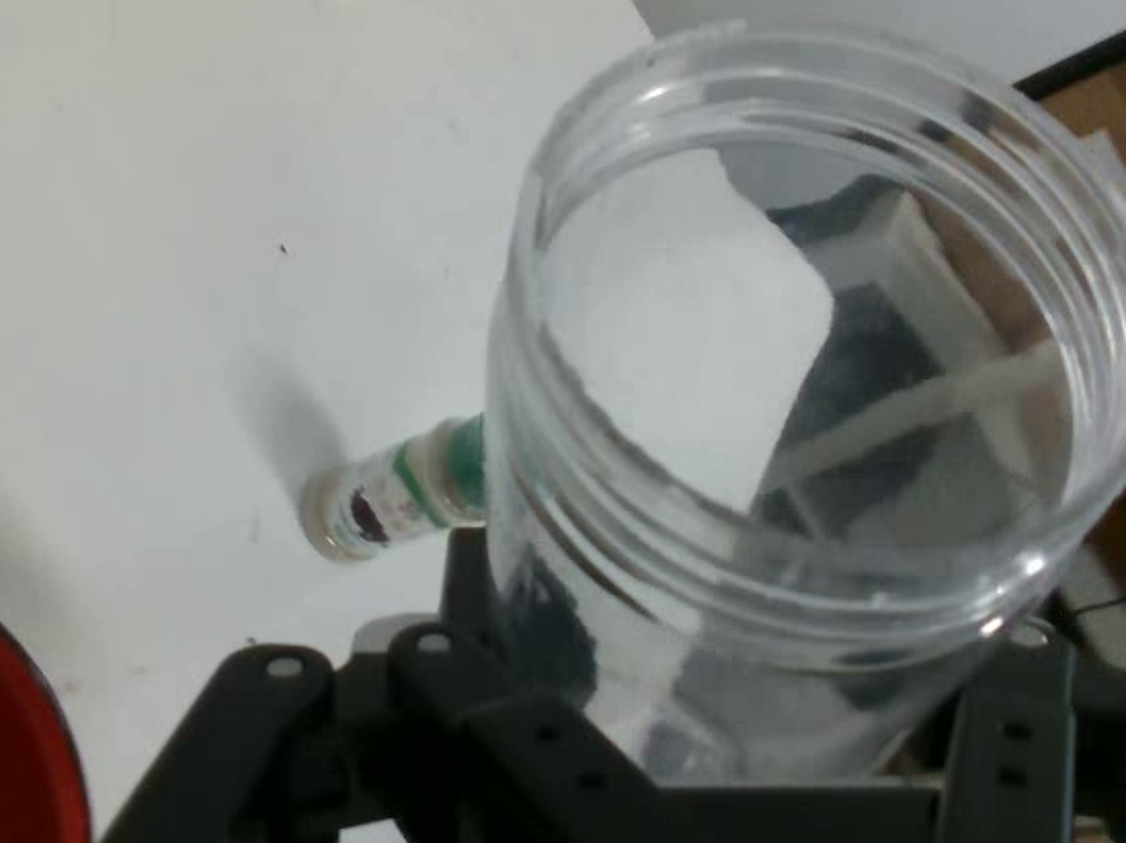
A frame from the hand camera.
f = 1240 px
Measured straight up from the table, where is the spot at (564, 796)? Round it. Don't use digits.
Twelve inches.

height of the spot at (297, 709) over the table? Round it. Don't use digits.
Ten inches.

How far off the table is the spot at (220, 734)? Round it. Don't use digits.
Ten inches.

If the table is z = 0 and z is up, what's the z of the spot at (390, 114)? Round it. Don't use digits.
Zero inches.

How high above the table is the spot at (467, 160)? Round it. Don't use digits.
Zero inches.

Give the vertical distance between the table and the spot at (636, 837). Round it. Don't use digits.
Twelve inches.

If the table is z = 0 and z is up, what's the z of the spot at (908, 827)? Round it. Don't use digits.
Twelve inches.

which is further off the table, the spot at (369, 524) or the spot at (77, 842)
The spot at (77, 842).

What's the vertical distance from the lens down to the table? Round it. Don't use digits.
Fifteen inches.

